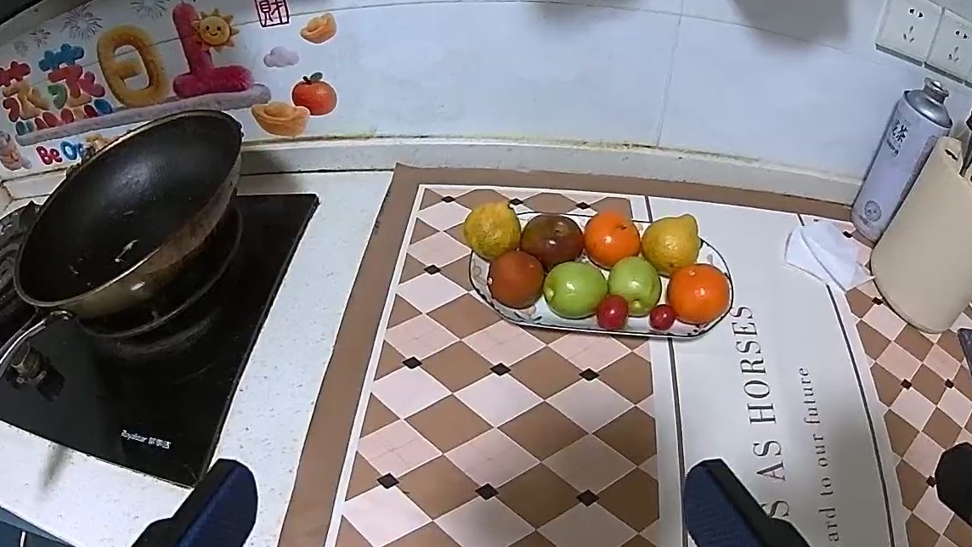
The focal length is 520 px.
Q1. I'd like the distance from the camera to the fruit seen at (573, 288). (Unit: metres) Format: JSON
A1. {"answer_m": 0.469}

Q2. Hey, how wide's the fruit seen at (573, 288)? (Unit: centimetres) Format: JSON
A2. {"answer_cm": 5.9}

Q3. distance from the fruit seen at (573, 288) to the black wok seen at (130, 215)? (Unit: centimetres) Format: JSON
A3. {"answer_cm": 55.3}

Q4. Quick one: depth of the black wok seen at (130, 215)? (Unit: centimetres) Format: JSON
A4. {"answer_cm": 56.7}

